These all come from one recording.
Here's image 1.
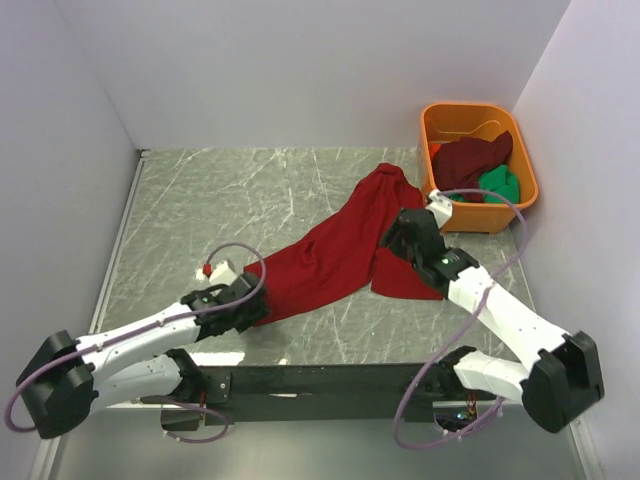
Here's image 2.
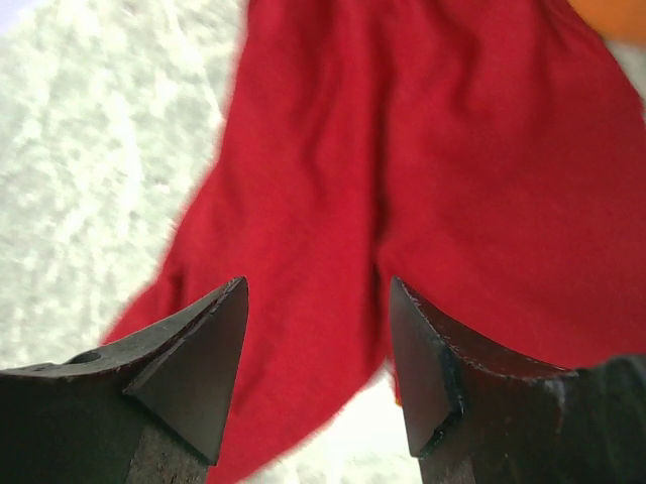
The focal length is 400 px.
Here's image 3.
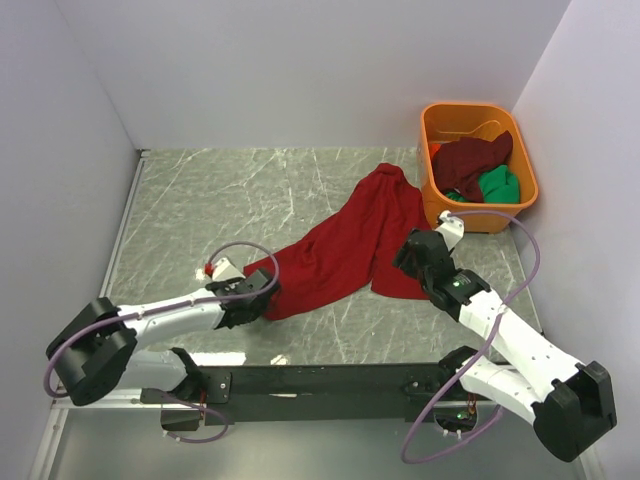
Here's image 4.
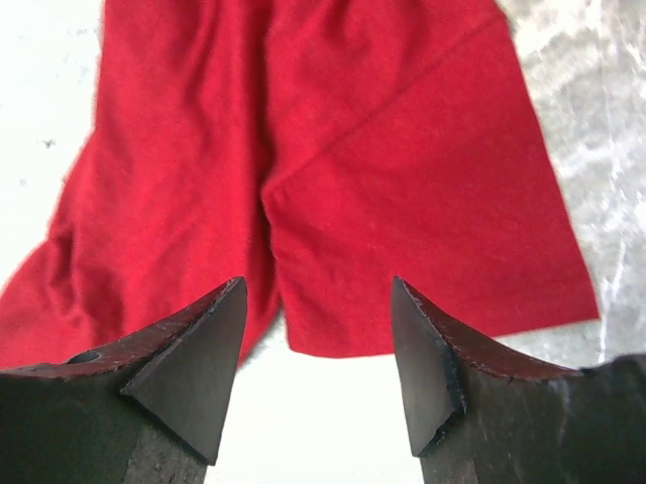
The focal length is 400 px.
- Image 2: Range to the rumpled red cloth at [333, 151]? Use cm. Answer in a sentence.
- Its depth is about 31.7 centimetres.
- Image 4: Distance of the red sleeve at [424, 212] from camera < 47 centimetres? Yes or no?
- Yes.
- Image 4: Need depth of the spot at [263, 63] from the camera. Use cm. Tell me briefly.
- Estimated at 28.2 centimetres.
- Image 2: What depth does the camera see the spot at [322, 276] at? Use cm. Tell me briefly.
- 31.2 centimetres, roughly.
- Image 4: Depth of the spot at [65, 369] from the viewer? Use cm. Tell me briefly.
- Around 6.8 centimetres.
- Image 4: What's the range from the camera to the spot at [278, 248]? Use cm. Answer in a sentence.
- I'd estimate 27.4 centimetres.
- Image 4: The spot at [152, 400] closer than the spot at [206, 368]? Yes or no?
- Yes.
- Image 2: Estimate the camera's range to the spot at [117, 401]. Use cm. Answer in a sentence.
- The spot at [117, 401] sits about 6.1 centimetres away.
